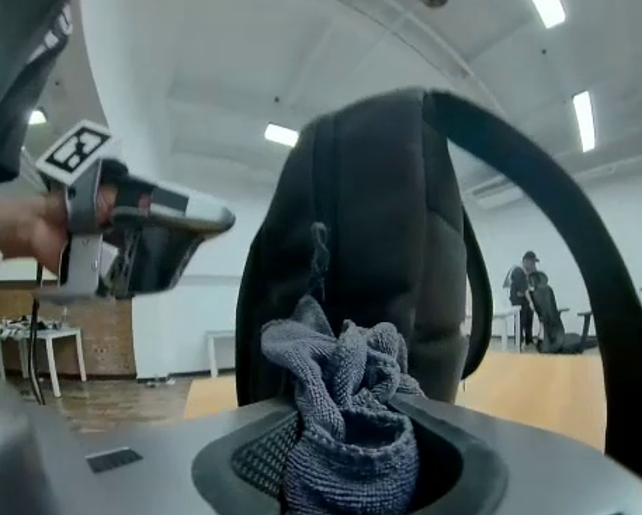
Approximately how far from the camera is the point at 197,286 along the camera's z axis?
2.943 metres

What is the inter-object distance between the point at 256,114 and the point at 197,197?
10.257 ft

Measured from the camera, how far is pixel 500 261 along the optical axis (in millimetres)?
3418

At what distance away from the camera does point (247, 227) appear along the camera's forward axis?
3.472m

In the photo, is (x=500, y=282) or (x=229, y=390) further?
(x=500, y=282)

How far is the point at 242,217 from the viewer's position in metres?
3.459

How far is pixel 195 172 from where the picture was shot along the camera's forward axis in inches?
125.58

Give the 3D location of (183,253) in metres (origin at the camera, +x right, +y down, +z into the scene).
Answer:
(-0.142, -0.007, 0.205)

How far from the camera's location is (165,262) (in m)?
0.198

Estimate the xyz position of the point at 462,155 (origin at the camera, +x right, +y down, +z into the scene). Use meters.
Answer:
(2.439, -1.905, 3.177)

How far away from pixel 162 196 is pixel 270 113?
10.227 feet

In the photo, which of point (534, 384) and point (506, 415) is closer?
point (506, 415)

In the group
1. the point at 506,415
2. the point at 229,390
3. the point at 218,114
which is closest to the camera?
the point at 506,415

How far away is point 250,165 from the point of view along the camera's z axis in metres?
3.321

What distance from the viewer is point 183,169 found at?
308.4 centimetres

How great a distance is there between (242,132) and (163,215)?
3350 millimetres

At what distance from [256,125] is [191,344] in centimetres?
316.4

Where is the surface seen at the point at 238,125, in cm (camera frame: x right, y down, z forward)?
(-116.2, -182.2, 272.6)

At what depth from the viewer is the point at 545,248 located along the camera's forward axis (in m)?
2.617

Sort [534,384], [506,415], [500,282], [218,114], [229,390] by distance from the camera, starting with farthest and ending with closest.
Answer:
[500,282] > [218,114] > [229,390] > [534,384] > [506,415]

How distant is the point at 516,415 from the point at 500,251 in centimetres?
469.6

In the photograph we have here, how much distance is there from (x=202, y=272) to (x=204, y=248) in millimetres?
356
